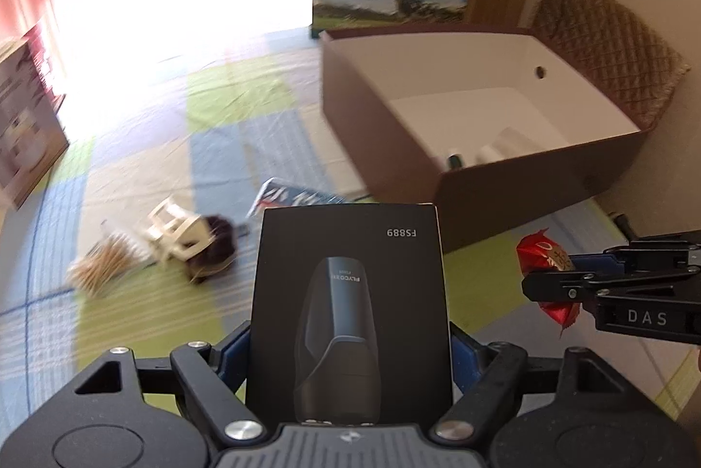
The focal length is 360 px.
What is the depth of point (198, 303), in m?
0.29
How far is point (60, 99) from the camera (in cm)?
44.7
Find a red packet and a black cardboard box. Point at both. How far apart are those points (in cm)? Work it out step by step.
Red packet: pixel (538, 251), depth ≈ 19.7 cm
Black cardboard box: pixel (350, 343), depth ≈ 11.8 cm
Gap in the image plane ≈ 11.7 cm
Depth gap = 19.7 − 11.8 = 7.9 cm
Distance = √(gap in the image plane² + depth gap²) = √(11.7² + 7.9²) = 14.1 cm
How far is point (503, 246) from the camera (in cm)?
34.7
